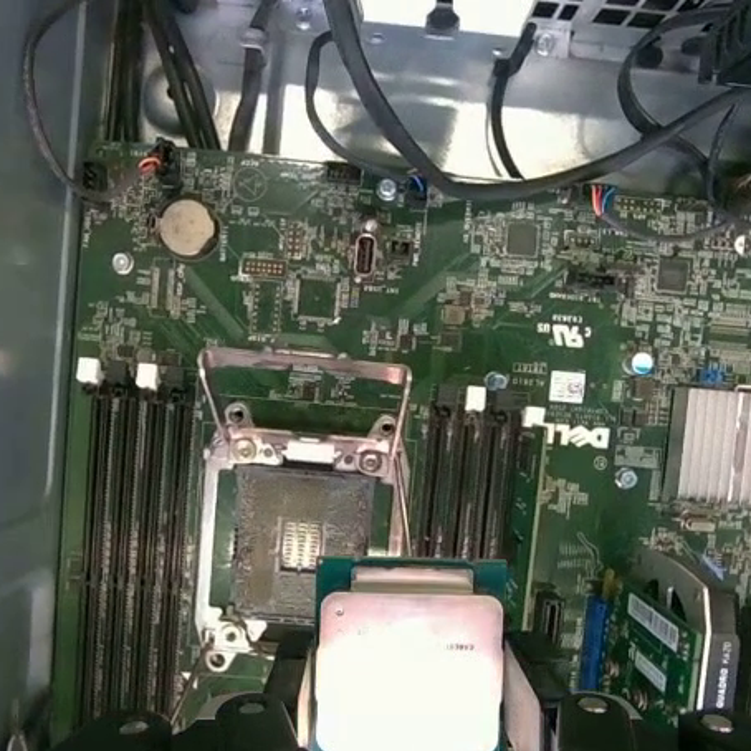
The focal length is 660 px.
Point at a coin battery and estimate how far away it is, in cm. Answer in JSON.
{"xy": [187, 225], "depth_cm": 23.6}
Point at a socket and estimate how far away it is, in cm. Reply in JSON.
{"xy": [288, 554], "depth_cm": 24.7}
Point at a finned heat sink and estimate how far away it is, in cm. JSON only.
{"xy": [738, 449], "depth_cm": 24.0}
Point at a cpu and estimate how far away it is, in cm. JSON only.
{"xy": [411, 679], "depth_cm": 14.9}
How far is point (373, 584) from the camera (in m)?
0.154
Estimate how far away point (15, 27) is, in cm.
19.0
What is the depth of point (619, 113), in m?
0.257
